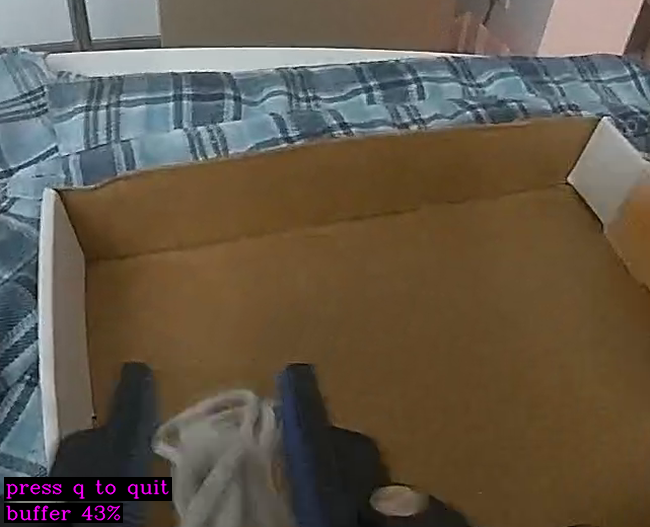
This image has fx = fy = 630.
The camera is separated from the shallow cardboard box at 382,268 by 24.1 centimeters.
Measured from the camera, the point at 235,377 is 20.3 centimeters away.
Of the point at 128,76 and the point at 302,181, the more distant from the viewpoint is the point at 128,76.
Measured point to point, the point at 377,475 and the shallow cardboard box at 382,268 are 15.3 centimeters apart.
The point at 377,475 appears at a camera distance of 9.1 centimeters.
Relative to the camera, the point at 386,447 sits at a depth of 19.5 centimeters.
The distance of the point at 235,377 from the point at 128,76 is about 17.1 centimeters.
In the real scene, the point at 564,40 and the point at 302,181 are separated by 119.6 centimeters, point to point.
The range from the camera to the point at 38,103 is 28.0 centimeters.
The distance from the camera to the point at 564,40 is 121.0 centimeters.
